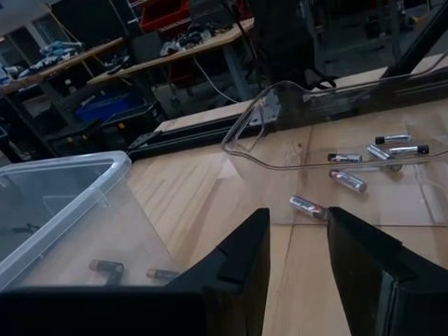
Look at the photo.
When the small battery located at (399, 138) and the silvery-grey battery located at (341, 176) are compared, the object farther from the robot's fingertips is the small battery.
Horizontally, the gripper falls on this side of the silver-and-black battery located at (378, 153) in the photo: left
